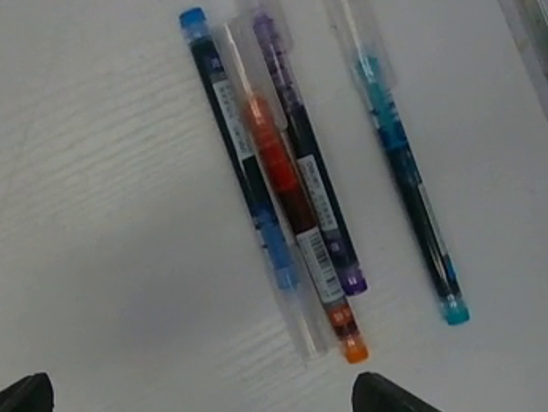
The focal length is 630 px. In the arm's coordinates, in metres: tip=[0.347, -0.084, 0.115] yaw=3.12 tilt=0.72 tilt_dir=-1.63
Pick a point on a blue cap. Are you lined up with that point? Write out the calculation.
Blue cap: pixel (191, 19)
Going straight down, the gripper lands at: (194, 287)
Error right in the image ≈ -0.001 m
Error up in the image ≈ 0.102 m
Image right, in the arm's axes = (cos(yaw), sin(yaw)) = (cos(3.12), sin(3.12)) = (-1.000, 0.022)
Image up, in the arm's axes = (-sin(yaw), cos(yaw)) = (-0.022, -1.000)
Move = error right · image right + error up · image up = -0.001 · (-1.000, 0.022) + 0.102 · (-0.022, -1.000) = (-0.001, -0.102) m
Goal = tip + move = (0.347, -0.084) + (-0.001, -0.102) = (0.346, -0.186) m
Length of the move = √((-0.001)² + (-0.102)²) = 0.102 m
Lined up (within 0.02 m)? 0.102 ≥ 0.02, so no
